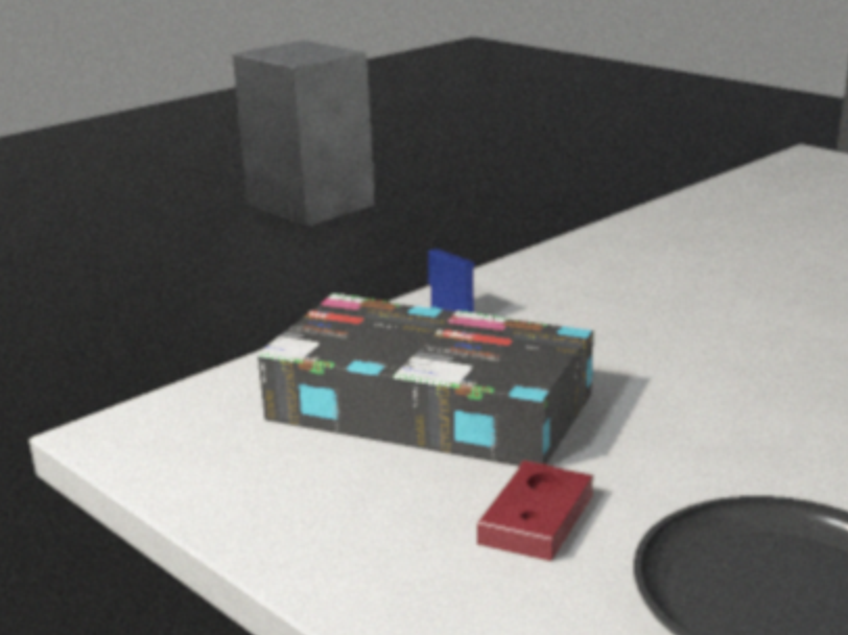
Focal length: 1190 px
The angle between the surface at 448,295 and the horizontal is 90°.
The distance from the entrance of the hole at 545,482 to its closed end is 0.7 cm.
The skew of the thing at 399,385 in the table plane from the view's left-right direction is 23°.
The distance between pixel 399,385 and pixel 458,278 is 19.1 cm.
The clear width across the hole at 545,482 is 2.2 cm.
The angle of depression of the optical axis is 23°.
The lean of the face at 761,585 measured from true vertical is 90°.
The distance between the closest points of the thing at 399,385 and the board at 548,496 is 1.5 cm.
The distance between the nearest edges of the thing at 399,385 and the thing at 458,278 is 7.5 cm.
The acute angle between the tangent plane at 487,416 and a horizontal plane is 90°.
